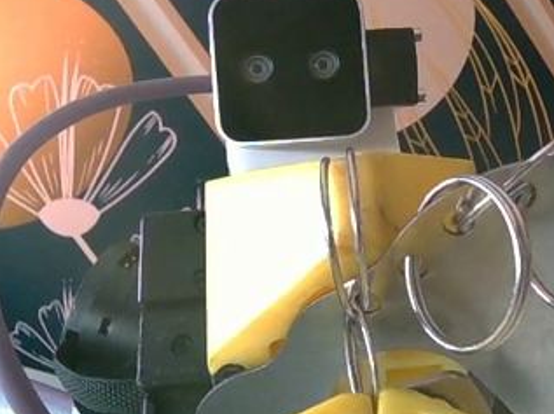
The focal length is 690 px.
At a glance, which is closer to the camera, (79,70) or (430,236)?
(430,236)

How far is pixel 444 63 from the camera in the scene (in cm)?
74.9

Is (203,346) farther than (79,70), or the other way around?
(79,70)

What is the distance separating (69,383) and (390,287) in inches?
7.19

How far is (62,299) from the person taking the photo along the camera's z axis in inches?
29.36

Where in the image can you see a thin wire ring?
(360, 336)

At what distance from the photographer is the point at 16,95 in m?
0.71

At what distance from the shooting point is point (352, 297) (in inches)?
3.91

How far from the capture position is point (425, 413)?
0.08 meters

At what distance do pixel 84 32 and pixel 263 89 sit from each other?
57.6 centimetres

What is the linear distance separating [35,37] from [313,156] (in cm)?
59.3

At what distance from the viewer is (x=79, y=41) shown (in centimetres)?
71.2

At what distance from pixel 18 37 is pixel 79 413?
0.53 meters

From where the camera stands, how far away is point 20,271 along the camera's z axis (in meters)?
0.74

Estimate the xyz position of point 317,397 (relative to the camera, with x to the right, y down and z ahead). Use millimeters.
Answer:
(7, 30, 111)

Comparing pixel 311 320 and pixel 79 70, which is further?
pixel 79 70

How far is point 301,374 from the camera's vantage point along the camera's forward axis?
0.361 feet

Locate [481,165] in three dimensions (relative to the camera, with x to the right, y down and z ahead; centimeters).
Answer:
(23.4, -4.8, 76.6)
